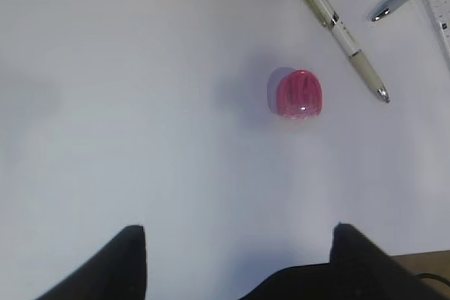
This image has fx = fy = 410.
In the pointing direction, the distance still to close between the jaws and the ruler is 30.8 cm.
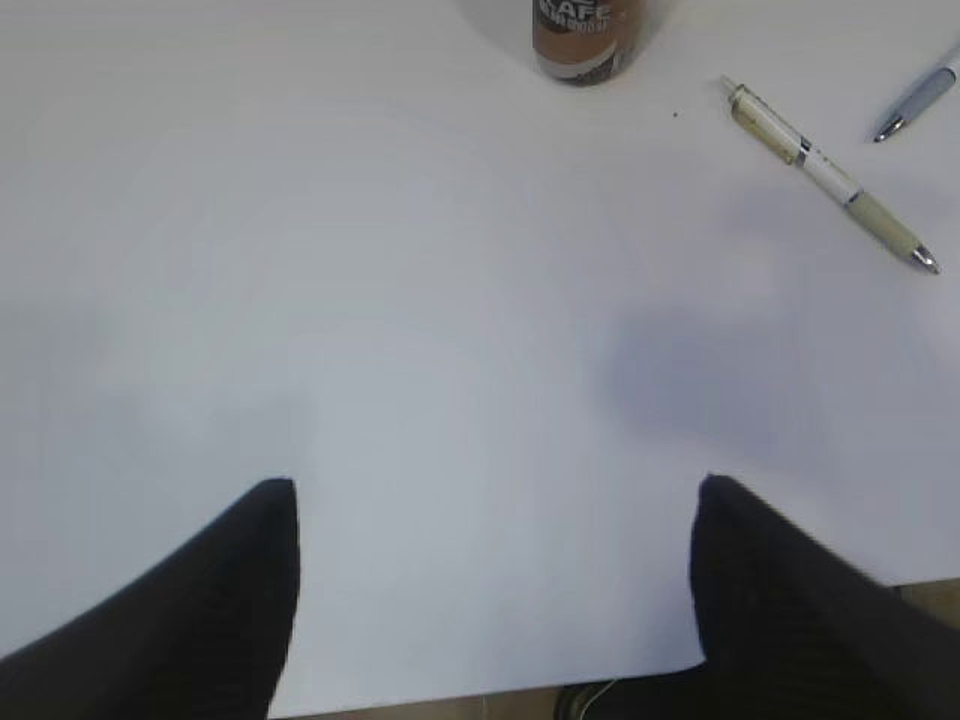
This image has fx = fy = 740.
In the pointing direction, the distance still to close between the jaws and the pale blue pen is 31.7 cm.
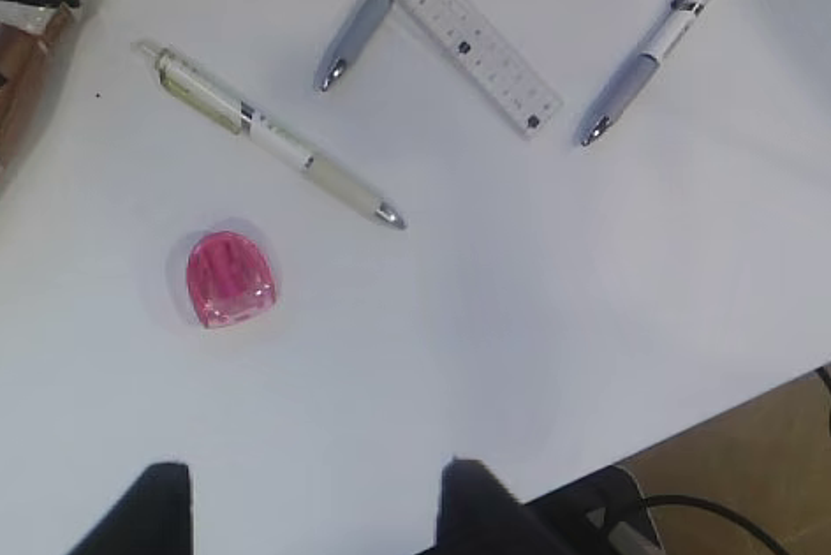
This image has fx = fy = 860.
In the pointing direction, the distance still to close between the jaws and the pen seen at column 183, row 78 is 30.5 cm.
